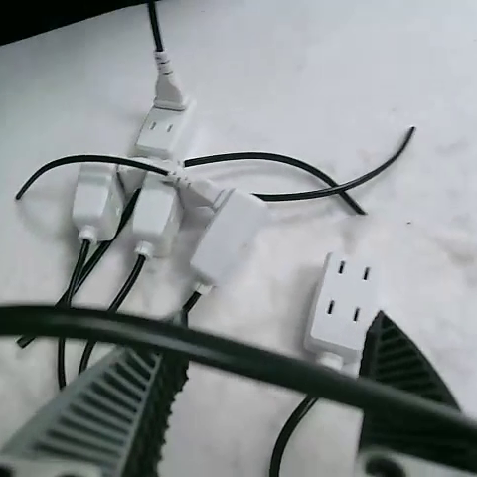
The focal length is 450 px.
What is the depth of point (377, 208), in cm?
25.8
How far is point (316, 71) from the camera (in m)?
0.326
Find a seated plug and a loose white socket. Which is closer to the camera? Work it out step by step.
Seated plug: pixel (169, 89), depth: about 28.4 cm
Loose white socket: pixel (341, 303), depth: about 21.0 cm
Depths: 21.0 < 28.4
Closer to the camera: loose white socket
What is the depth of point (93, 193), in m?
0.252
